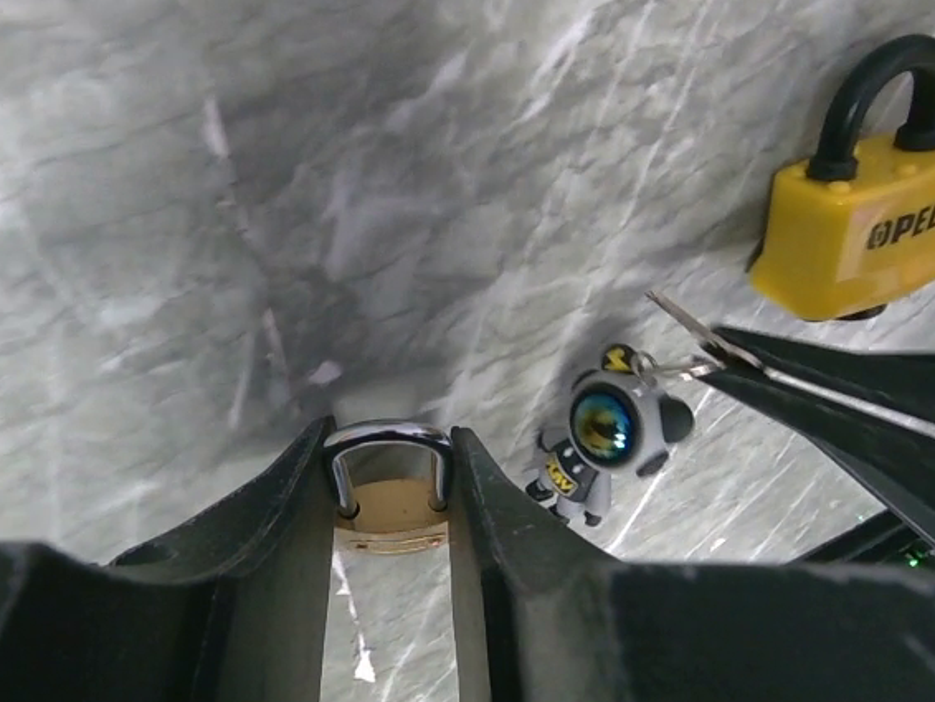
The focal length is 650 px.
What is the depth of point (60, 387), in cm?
11.6
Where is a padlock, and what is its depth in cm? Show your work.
Position in the image: (861, 217)
Endpoints: (852, 71), (852, 319)
Size in the image = 319 − 71 = 248 px
True size ≈ 6.0 cm
Distance from the camera = focal length × true size ÷ size in the image = 650 × 6.0 ÷ 248 = 15.7 cm
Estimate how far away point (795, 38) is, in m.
0.142
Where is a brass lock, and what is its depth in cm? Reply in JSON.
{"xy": [387, 517], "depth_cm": 15.2}
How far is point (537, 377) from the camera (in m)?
0.173
